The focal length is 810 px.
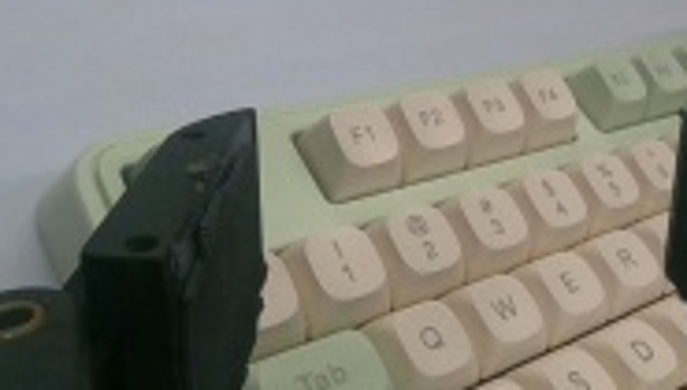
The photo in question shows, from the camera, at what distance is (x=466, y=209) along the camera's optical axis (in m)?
0.168

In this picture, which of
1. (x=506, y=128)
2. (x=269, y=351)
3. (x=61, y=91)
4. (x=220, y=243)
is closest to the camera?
(x=220, y=243)

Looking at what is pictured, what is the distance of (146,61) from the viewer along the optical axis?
0.744 ft

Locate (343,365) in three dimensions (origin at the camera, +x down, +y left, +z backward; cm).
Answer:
(2.9, 0.0, -13.9)

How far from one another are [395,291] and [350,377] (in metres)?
0.024

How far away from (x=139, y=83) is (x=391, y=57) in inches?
3.22

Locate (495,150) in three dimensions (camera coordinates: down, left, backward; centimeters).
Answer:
(-1.1, -3.6, -18.9)

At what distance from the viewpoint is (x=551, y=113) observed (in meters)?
0.197

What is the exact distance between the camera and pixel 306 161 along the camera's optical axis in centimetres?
17.4

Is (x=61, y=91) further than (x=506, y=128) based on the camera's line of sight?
Yes

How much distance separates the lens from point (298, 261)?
14.9cm

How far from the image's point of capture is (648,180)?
19.4 cm

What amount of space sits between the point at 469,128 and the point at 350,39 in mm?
84

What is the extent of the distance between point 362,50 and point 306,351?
14.0 centimetres

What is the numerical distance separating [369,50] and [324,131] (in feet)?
0.314

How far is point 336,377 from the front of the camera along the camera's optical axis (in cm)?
13.8

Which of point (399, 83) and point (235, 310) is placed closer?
point (235, 310)

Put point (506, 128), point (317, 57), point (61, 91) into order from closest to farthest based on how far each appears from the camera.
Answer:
1. point (506, 128)
2. point (61, 91)
3. point (317, 57)

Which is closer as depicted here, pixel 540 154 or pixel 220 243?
pixel 220 243

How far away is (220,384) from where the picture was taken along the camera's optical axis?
8.7 cm

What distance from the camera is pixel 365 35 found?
0.263 meters

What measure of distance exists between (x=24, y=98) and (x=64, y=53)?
2.0 cm

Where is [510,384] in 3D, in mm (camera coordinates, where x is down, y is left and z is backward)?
(35, -31, -148)
